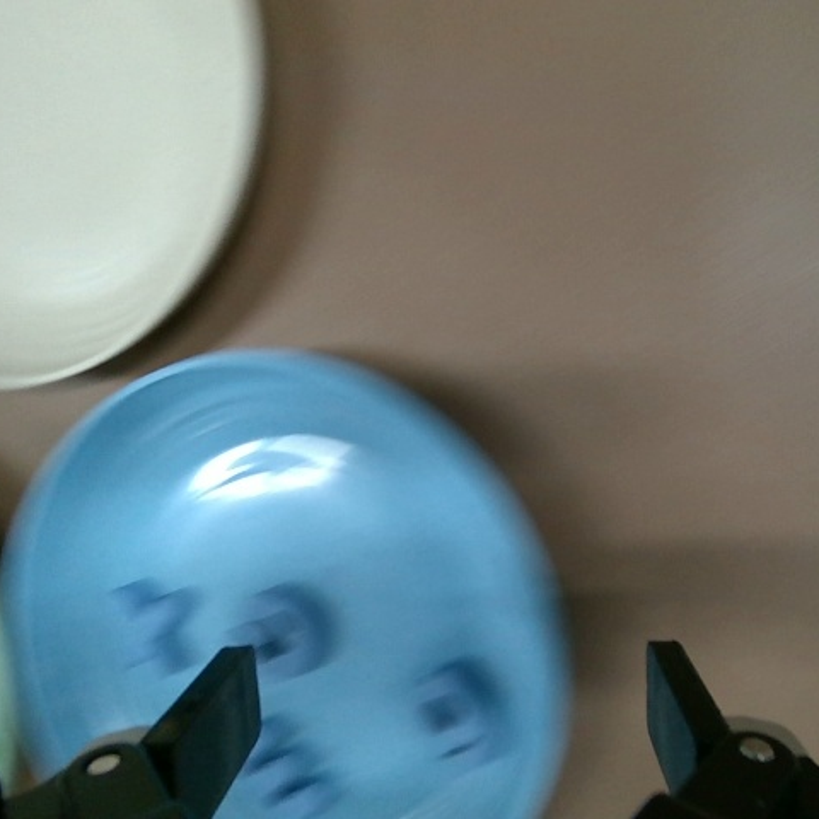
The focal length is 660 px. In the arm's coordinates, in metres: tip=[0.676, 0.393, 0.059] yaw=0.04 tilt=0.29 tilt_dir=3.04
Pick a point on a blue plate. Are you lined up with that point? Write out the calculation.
Blue plate: pixel (277, 502)
Spot straight below the gripper: (509, 583)
Error right in the image ≈ -0.085 m
Error up in the image ≈ 0.023 m
Image right, in the arm's axes = (cos(yaw), sin(yaw)) = (cos(0.04), sin(0.04)) = (0.999, 0.040)
Image up, in the arm's axes = (-sin(yaw), cos(yaw)) = (-0.040, 0.999)
Move = error right × image right + error up × image up = -0.085 × (0.999, 0.040) + 0.023 × (-0.040, 0.999) = (-0.086, 0.020) m
New position = tip + move = (0.676, 0.393) + (-0.086, 0.020) = (0.590, 0.413) m
Distance to move = √((-0.086)² + 0.020²) = 0.088 m
Lined up (within 0.02 m)? 0.088 ≥ 0.02, so no
